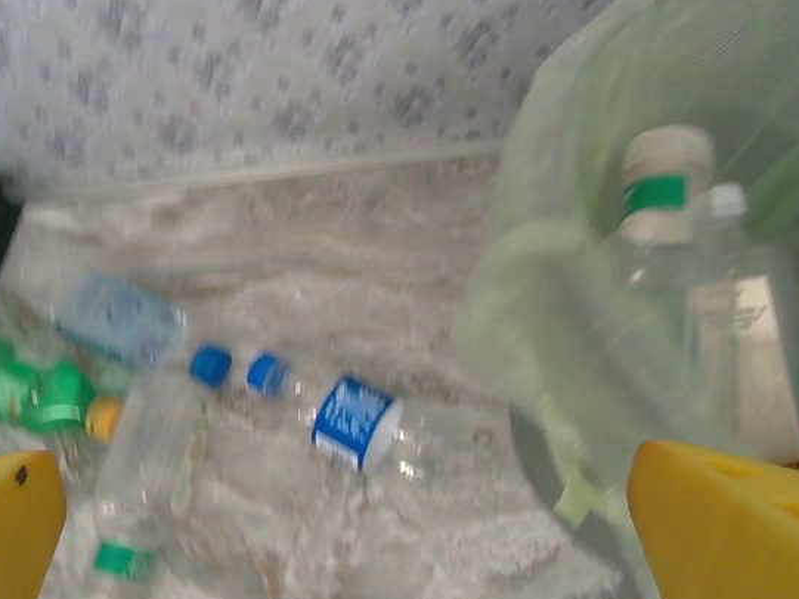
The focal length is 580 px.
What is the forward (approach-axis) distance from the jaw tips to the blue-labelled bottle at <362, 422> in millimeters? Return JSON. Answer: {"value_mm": 229}
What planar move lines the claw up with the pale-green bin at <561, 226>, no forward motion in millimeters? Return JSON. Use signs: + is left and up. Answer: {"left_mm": -67, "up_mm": 5}
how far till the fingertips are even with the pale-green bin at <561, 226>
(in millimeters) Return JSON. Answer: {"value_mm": 93}
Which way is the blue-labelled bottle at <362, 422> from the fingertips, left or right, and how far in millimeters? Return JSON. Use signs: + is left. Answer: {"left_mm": -15}
